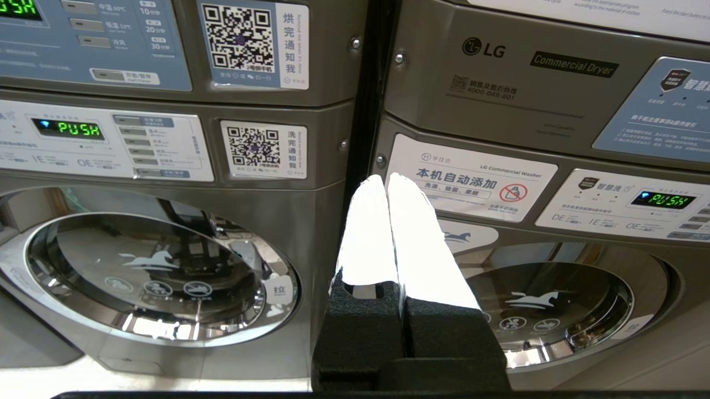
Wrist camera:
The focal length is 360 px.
> What is the depth separation between point [39, 180] and point [556, 307], the farther of the two? Use millimetres. Roughly is fine. Digits only.
260
> does point [605, 322] sit further than 1100 mm away from the lens
Nope
> camera to point [475, 92] distance pls
Use millimetres. Roughly is fine. Digits only.
363
